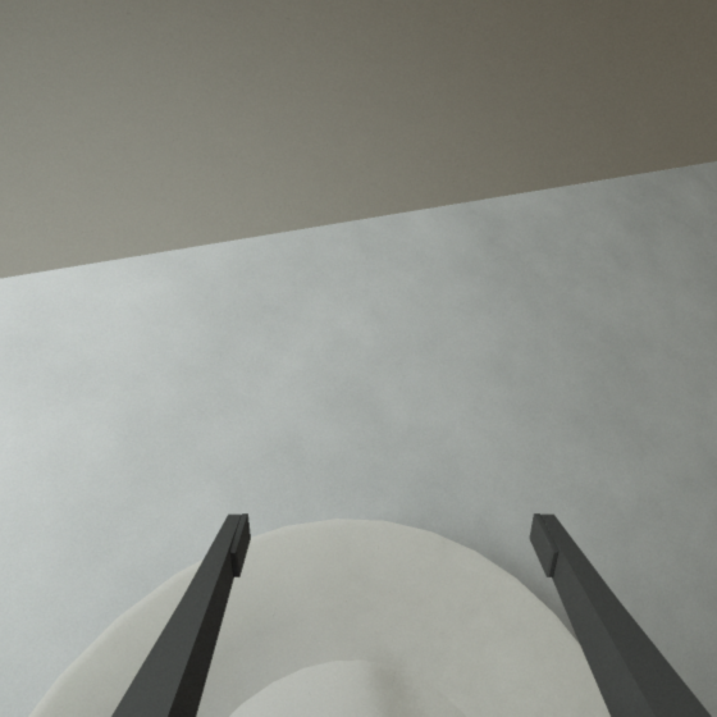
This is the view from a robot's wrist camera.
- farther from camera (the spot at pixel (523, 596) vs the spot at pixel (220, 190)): The spot at pixel (220, 190).
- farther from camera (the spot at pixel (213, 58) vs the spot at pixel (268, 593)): The spot at pixel (213, 58).
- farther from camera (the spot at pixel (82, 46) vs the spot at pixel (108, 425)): The spot at pixel (82, 46).
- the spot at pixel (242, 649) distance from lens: 0.182 meters.
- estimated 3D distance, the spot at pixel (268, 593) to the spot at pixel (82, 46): 1.798 meters.
